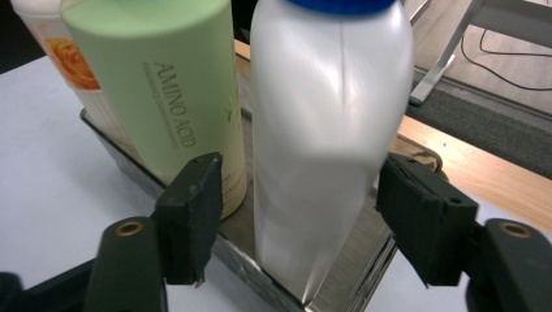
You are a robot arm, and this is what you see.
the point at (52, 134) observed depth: 32cm
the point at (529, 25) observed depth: 120cm
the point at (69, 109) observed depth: 35cm
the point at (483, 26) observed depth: 127cm
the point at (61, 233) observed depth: 25cm
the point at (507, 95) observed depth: 135cm
